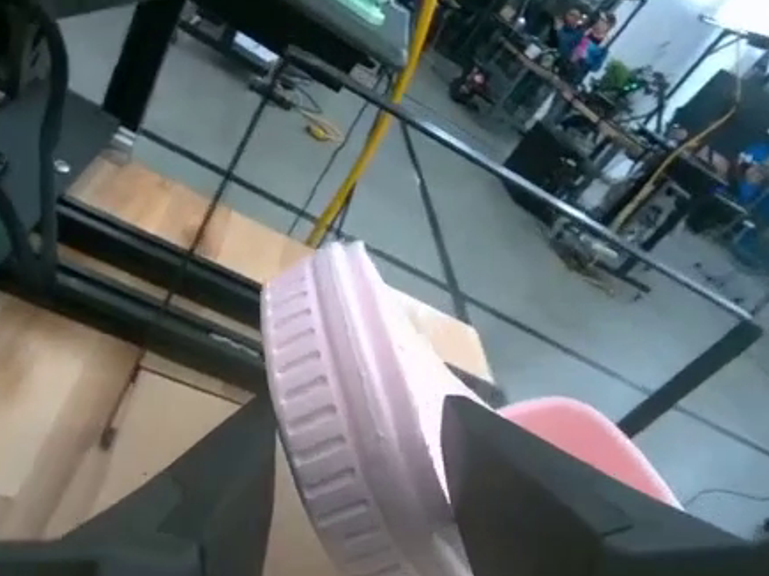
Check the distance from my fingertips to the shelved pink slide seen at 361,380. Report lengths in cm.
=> 1.1cm
